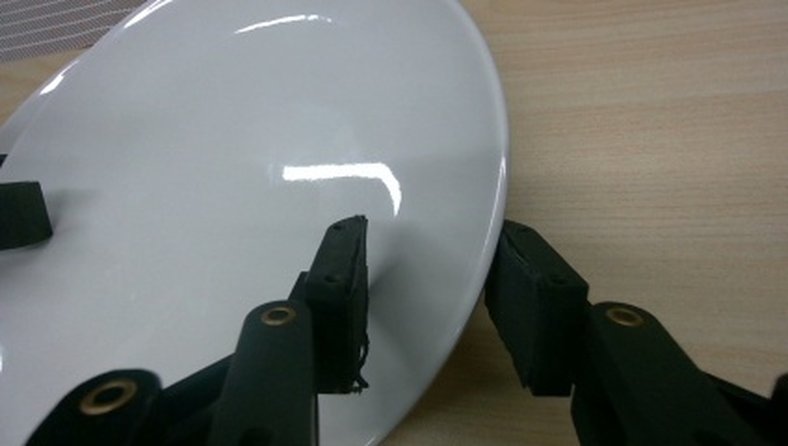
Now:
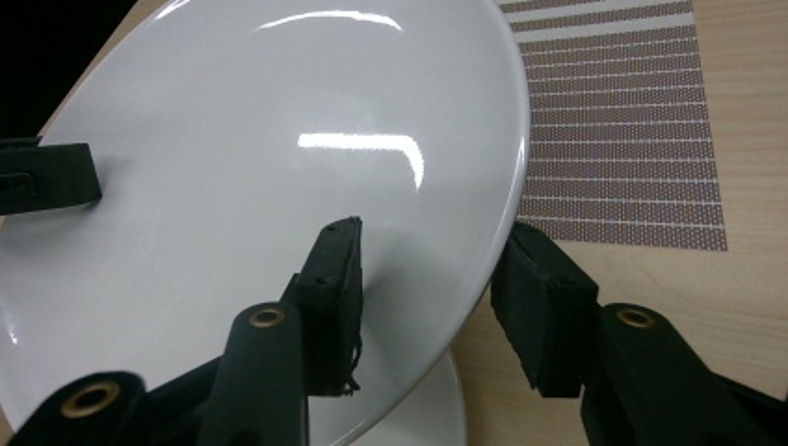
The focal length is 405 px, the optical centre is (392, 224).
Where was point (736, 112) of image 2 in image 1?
out of view
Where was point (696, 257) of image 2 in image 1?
out of view
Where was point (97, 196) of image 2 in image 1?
moved
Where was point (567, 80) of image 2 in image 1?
out of view
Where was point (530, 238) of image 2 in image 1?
on the gripper
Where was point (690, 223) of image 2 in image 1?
out of view
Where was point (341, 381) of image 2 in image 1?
on the gripper
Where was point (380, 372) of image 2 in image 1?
moved
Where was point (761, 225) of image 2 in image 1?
out of view
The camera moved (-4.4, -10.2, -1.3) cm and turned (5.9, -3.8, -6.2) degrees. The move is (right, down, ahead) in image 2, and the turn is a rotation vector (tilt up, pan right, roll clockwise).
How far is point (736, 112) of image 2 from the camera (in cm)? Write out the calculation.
In image 1: out of view, so can't triangulate
Depth by eye ≈ 21.5 cm
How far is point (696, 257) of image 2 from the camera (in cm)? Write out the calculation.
In image 1: out of view, so can't triangulate
Depth by eye ≈ 18.9 cm
